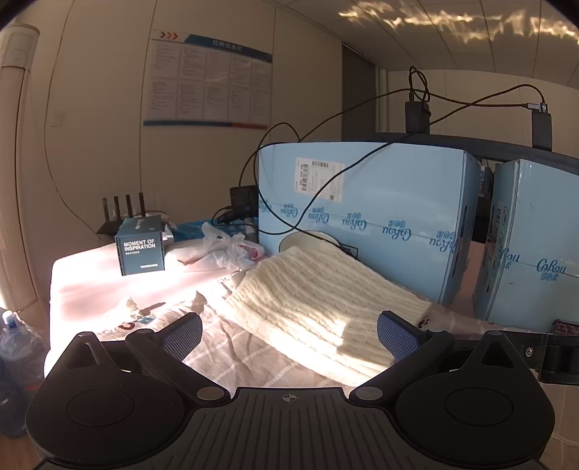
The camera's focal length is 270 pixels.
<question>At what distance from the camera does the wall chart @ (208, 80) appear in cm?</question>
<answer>170.4</answer>
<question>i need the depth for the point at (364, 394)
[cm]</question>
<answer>5.8</answer>
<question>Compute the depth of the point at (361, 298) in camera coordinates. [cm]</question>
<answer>35.0</answer>
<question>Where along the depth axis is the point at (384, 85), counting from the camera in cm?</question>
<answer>350.4</answer>
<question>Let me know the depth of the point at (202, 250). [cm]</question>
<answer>58.3</answer>
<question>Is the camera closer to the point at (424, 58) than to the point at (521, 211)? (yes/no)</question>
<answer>No.</answer>
